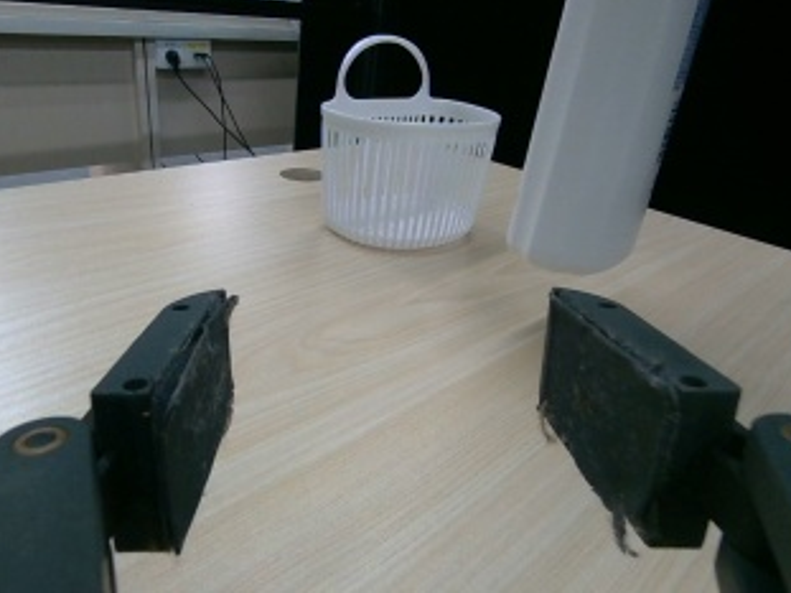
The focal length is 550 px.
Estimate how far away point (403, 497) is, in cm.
19.9
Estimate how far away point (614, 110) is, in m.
0.249
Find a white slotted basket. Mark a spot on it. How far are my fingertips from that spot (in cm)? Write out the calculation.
Where the fingertips would meet: pixel (396, 319), depth ≈ 11.2 cm
White slotted basket: pixel (408, 174), depth ≈ 36.8 cm
Ahead = object depth - fingertip depth = 36.8 - 11.2 = 25.6 cm
Right of the fingertips ≈ 3.3 cm
Down from the fingertips ≈ -8.1 cm
Distance = √(ahead² + right² + down²) = √(25.6² + 3.3² + (-8.1)²) = 27.1 cm
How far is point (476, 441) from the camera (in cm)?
22.9
